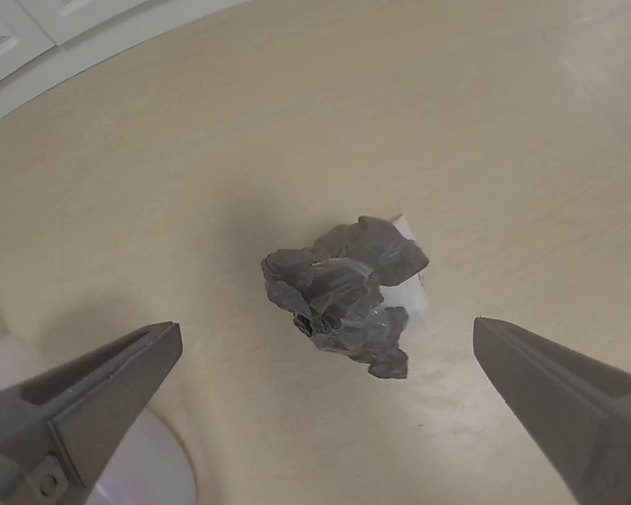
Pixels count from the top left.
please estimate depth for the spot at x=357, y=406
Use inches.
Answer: From where the picture was taken, the spot at x=357, y=406 is about 12 inches away.
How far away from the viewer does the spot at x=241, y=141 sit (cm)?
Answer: The spot at x=241, y=141 lies at roughly 39 centimetres from the camera.
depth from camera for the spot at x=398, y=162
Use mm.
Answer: Seen from the camera, the spot at x=398, y=162 lies at a depth of 351 millimetres.
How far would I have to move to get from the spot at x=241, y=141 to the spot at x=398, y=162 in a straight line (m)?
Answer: The straight-line distance between the spot at x=241, y=141 and the spot at x=398, y=162 is 0.20 metres.
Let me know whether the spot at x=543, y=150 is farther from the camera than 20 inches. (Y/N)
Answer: N
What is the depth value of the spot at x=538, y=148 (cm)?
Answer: The camera is separated from the spot at x=538, y=148 by 33 centimetres.
